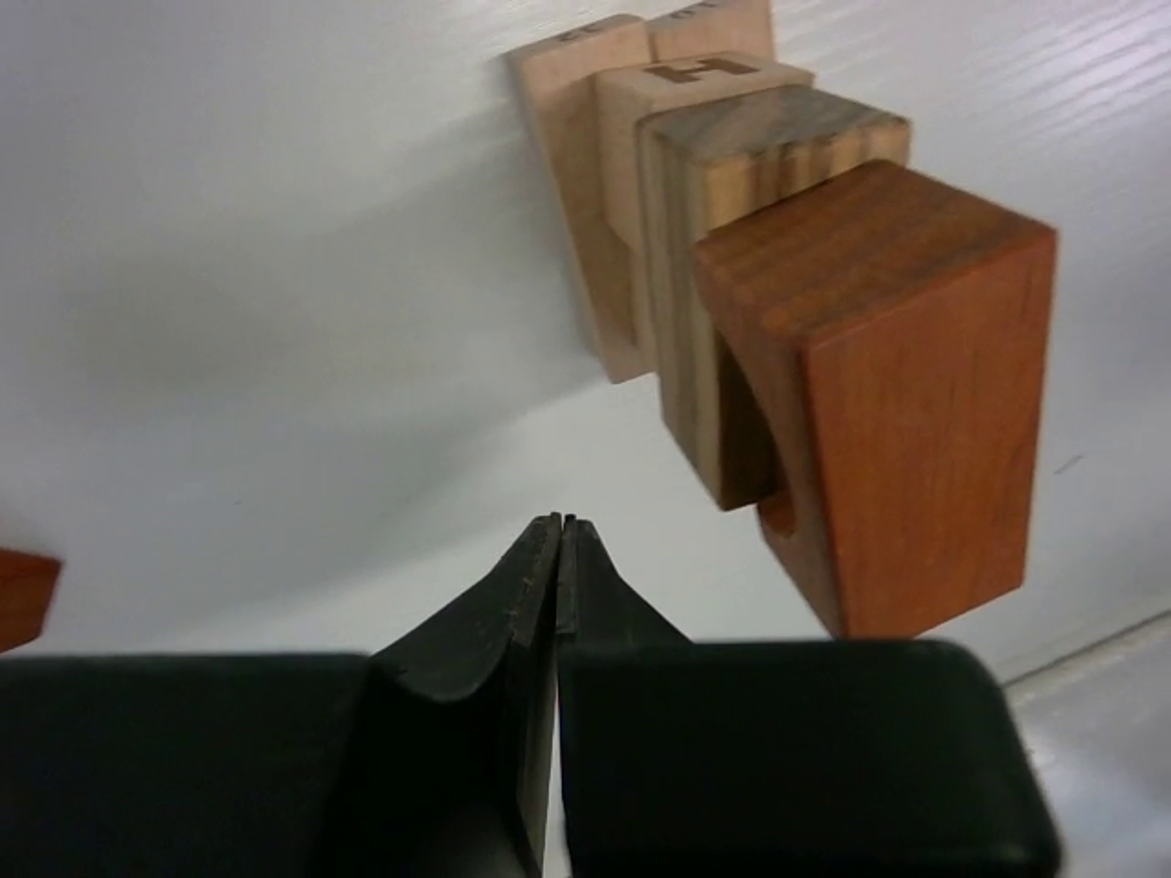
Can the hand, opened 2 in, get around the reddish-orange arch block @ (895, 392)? Yes.
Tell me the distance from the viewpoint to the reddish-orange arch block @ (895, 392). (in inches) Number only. 3
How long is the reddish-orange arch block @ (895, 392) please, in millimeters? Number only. 65
